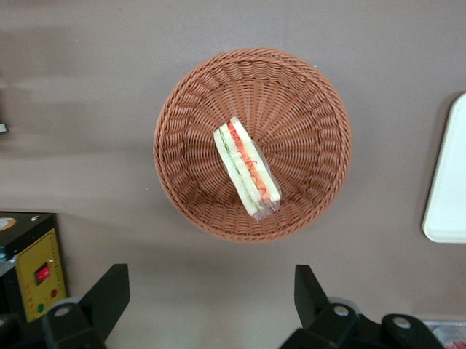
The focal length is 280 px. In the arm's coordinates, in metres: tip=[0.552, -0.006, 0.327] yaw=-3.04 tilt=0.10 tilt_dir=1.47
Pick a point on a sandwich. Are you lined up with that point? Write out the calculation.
Sandwich: pixel (245, 175)
Where the gripper would land: (228, 170)
Offset right in the image ≈ 0.024 m
Offset up in the image ≈ -0.003 m
Image right, in the arm's axes = (cos(yaw), sin(yaw)) = (cos(-3.04), sin(-3.04)) = (-0.995, -0.101)
Image up, in the arm's axes = (-sin(yaw), cos(yaw)) = (0.101, -0.995)
Move = offset right × image right + offset up × image up = 0.024 × (-0.995, -0.101) + (-0.003) × (0.101, -0.995) = (-0.024, 0.001) m
Target = tip + move = (0.552, -0.006) + (-0.024, 0.001) = (0.528, -0.005) m
Distance to move = √((-0.024)² + 0.001²) = 0.024 m
Lined up (within 0.02 m)? 0.024 ≥ 0.02, so no
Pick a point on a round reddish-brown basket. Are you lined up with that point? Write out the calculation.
Round reddish-brown basket: pixel (306, 109)
Where the gripper would land: (228, 170)
Offset right in the image ≈ 0.122 m
Offset up in the image ≈ 0.080 m
Image right, in the arm's axes = (cos(yaw), sin(yaw)) = (cos(-3.04), sin(-3.04)) = (-0.995, -0.101)
Image up, in the arm's axes = (-sin(yaw), cos(yaw)) = (0.101, -0.995)
Move = offset right × image right + offset up × image up = 0.122 × (-0.995, -0.101) + 0.080 × (0.101, -0.995) = (-0.113, -0.092) m
Target = tip + move = (0.552, -0.006) + (-0.113, -0.092) = (0.439, -0.098) m
Distance to move = √((-0.113)² + (-0.092)²) = 0.146 m
Lined up (within 0.02 m)? 0.146 ≥ 0.02, so no
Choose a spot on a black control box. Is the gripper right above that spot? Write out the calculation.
Black control box: pixel (33, 265)
Where the gripper would land: (228, 170)
Offset right in the image ≈ -0.315 m
Offset up in the image ≈ -0.155 m
Image right, in the arm's axes = (cos(yaw), sin(yaw)) = (cos(-3.04), sin(-3.04)) = (-0.995, -0.101)
Image up, in the arm's axes = (-sin(yaw), cos(yaw)) = (0.101, -0.995)
Move = offset right × image right + offset up × image up = -0.315 × (-0.995, -0.101) + (-0.155) × (0.101, -0.995) = (0.298, 0.186) m
Target = tip + move = (0.552, -0.006) + (0.298, 0.186) = (0.850, 0.180) m
Distance to move = √(0.298² + 0.186²) = 0.351 m
Lined up (within 0.02 m)? 0.351 ≥ 0.02, so no
